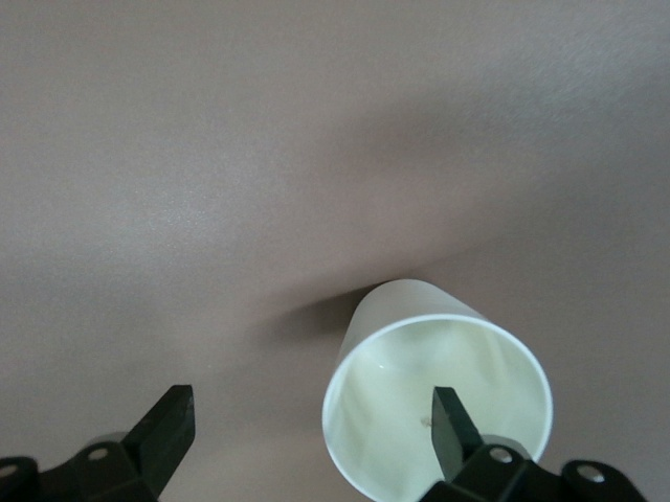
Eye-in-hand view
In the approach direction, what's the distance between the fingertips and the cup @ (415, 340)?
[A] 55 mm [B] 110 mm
A
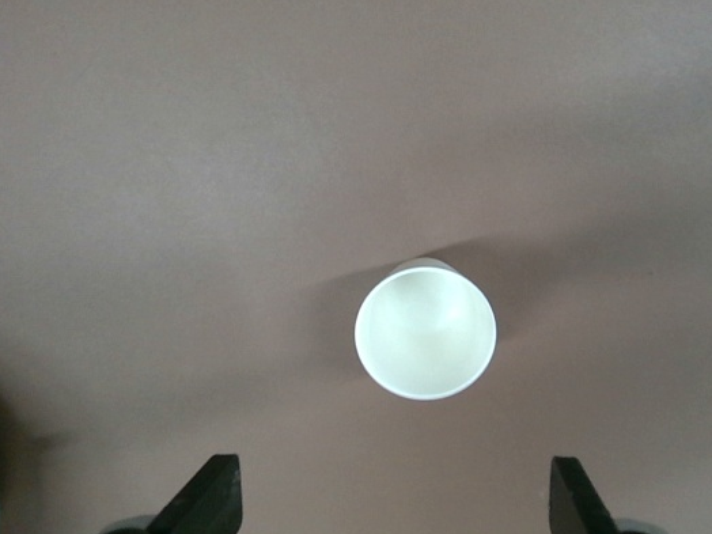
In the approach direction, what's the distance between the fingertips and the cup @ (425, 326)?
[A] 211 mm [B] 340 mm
A
